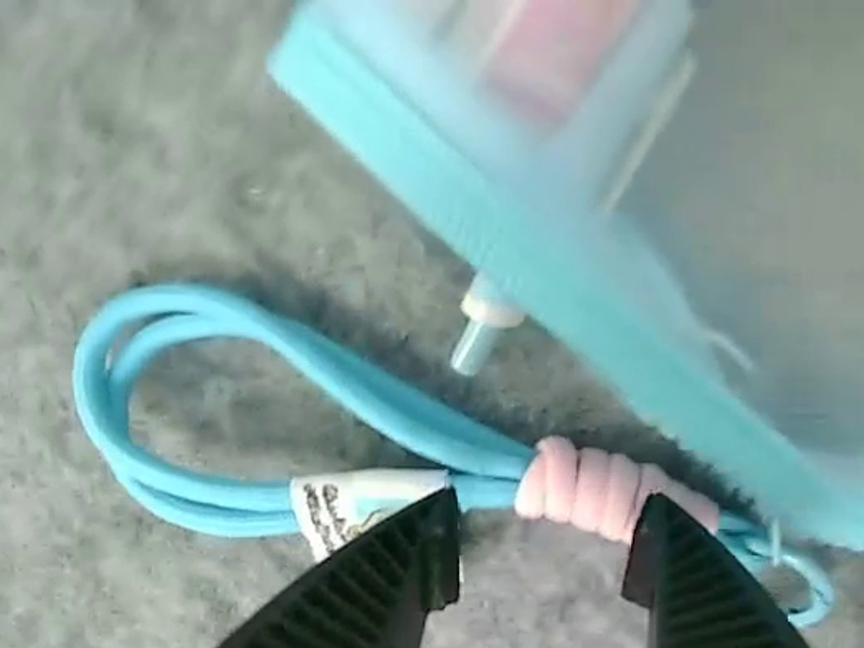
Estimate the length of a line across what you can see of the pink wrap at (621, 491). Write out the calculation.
Physical size ~ 1.6 cm
Endpoints: (608, 540), (631, 460)
Size in pixels = sqrt((631 - 608)**2 + (540 - 460)**2) = 83 px
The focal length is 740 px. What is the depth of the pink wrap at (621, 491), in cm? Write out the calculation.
Distance = focal length * physical size / size in pixels = 740 * 1.6 / 83 = 14.3 cm
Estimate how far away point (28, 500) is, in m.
0.186
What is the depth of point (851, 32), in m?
0.113
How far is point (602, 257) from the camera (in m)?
0.131
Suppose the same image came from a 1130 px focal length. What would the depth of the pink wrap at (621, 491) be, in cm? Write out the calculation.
Distance = focal length * physical size / size in pixels = 1130 * 1.6 / 83 = 21.8 cm
